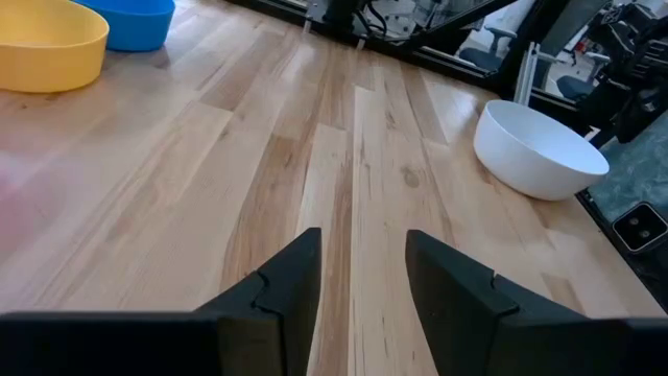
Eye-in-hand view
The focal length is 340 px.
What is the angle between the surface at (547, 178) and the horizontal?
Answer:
~77°
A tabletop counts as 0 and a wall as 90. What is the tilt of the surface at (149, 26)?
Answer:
~75°
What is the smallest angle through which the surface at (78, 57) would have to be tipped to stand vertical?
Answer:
~11°
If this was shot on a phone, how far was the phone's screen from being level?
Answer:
~52°
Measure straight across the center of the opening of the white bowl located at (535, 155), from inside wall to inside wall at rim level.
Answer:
~15 centimetres
